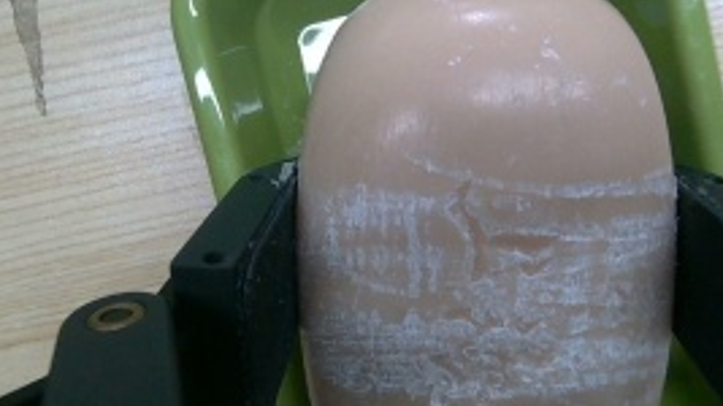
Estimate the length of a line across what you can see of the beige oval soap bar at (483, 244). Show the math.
Physical size: about 5.4 cm
Endpoints: (299, 244), (672, 244)
Apparent size = 672 - 299 = 373 px
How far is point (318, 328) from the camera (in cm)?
8.7
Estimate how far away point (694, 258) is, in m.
0.082
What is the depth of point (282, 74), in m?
0.131
